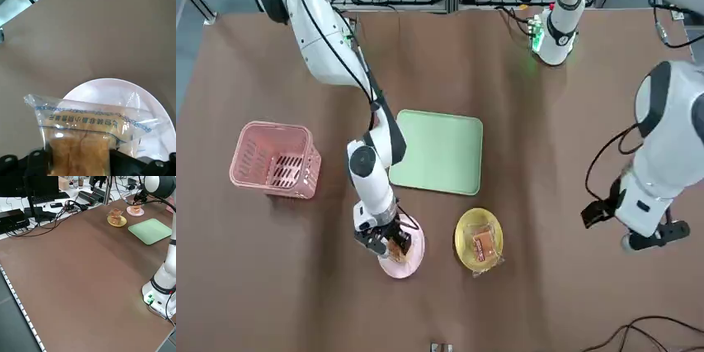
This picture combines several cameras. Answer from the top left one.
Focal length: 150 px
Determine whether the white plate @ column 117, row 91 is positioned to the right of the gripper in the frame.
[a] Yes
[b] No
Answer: [a]
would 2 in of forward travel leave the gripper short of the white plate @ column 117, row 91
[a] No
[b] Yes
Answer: [b]
